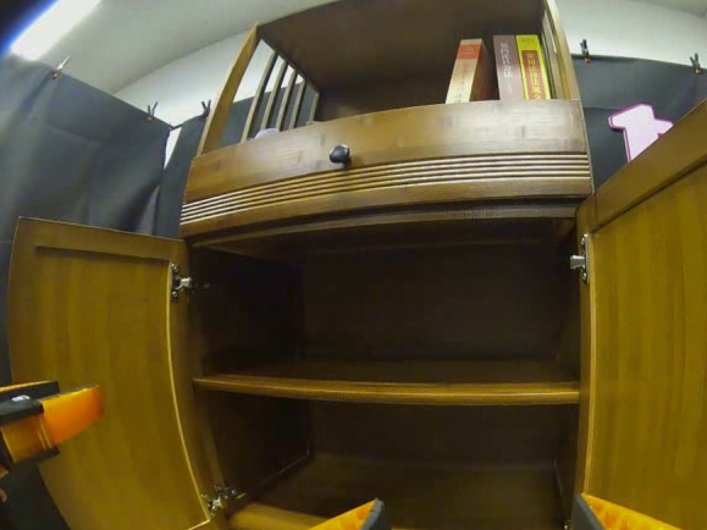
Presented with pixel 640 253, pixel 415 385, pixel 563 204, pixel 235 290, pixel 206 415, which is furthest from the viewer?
pixel 235 290

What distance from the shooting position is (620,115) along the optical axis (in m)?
0.811

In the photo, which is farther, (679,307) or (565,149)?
(565,149)

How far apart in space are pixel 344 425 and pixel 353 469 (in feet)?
0.404

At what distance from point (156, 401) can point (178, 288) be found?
190mm

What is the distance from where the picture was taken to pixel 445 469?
0.724 meters

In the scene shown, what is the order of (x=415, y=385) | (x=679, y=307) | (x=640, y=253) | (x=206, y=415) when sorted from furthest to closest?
(x=206, y=415) → (x=415, y=385) → (x=640, y=253) → (x=679, y=307)

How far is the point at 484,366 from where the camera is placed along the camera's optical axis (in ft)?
1.943

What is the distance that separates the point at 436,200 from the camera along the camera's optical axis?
0.433 m

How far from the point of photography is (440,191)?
433 millimetres

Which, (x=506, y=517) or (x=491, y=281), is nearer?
(x=506, y=517)

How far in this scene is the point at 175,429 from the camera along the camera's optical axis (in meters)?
0.509

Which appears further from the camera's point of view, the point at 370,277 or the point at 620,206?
the point at 370,277

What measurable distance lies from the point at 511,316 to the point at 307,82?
875 mm

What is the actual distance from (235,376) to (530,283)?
1.935ft

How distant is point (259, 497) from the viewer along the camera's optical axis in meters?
0.620

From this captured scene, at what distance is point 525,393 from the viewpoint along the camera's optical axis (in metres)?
0.372

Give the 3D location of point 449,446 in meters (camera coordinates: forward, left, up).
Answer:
(0.752, -0.195, -0.450)

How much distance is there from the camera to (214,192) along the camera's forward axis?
1.881 feet

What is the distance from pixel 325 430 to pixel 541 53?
1033 mm

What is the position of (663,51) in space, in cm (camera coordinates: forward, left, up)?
(81.5, -91.1, 89.1)

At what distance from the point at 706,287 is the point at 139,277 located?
2.018ft

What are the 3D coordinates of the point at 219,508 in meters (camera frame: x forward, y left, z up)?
(0.519, 0.266, -0.437)
